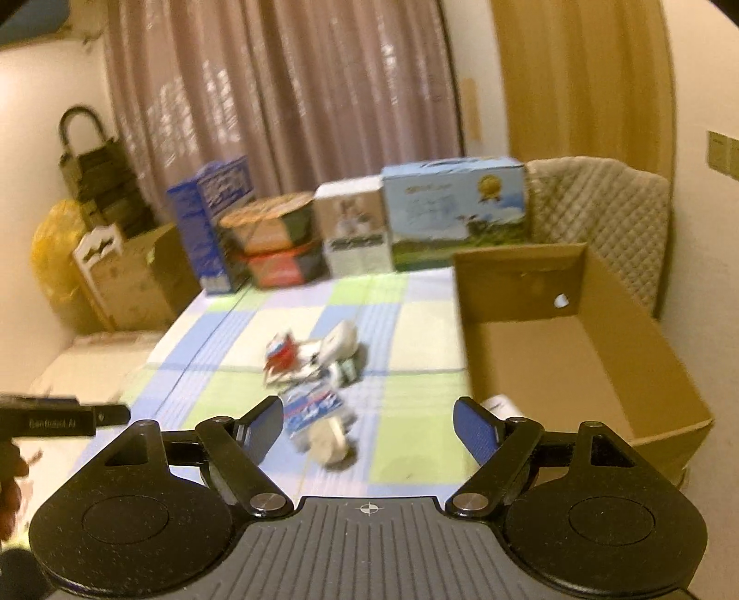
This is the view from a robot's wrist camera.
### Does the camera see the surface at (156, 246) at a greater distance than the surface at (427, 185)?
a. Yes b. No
a. Yes

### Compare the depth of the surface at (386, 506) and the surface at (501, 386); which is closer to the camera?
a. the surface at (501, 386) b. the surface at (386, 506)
b. the surface at (386, 506)

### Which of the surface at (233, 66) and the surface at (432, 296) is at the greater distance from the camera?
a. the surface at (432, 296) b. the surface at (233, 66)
b. the surface at (233, 66)

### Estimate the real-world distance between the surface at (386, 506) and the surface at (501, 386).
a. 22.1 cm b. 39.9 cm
b. 39.9 cm

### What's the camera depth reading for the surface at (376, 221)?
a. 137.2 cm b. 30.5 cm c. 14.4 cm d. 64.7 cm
d. 64.7 cm

